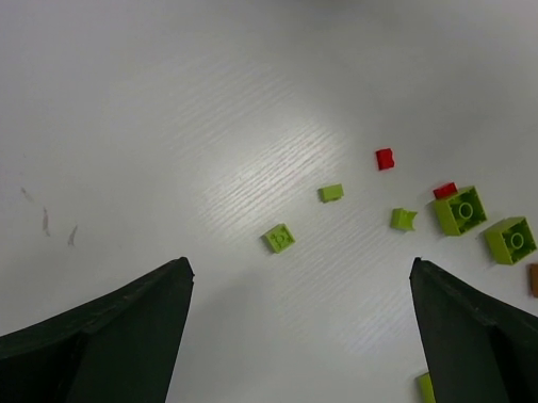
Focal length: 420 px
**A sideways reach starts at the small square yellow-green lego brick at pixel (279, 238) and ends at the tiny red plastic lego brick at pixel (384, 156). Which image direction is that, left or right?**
Right

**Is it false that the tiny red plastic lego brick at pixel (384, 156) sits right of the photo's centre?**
No

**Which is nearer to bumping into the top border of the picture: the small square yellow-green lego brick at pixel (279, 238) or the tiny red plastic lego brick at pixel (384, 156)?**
The tiny red plastic lego brick

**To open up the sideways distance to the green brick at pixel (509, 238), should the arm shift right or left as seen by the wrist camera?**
Left

